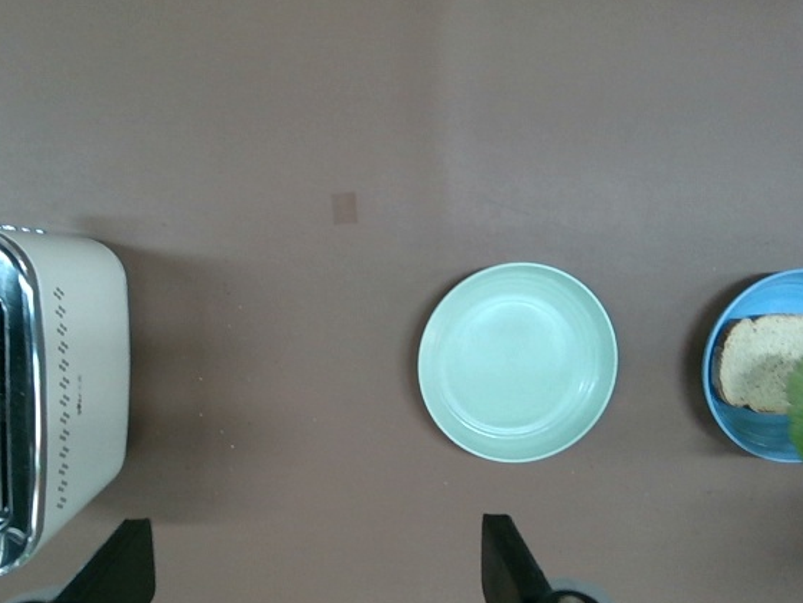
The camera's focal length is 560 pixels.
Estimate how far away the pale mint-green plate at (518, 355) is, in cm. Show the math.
Actual size ≈ 19.9 cm
Edge pixels: (518, 263), (518, 461)
Size in pixels = 461 - 263 = 198 px
Distance from the camera = focal length · actual size / size in pixels = 560 · 19.9 / 198 = 56.3 cm
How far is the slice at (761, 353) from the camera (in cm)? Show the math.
Actual size ≈ 9.6 cm
Edge pixels: (761, 316), (761, 411)
Size in pixels = 411 - 316 = 95 px
Distance from the camera = focal length · actual size / size in pixels = 560 · 9.6 / 95 = 56.6 cm
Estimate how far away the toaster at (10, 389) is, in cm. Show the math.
Actual size ≈ 24.0 cm
Edge pixels: (10, 226), (10, 569)
Size in pixels = 569 - 226 = 343 px
Distance from the camera = focal length · actual size / size in pixels = 560 · 24.0 / 343 = 39.2 cm
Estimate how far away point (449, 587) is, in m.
0.588
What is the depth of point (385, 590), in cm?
58.6
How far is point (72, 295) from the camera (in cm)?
42.0
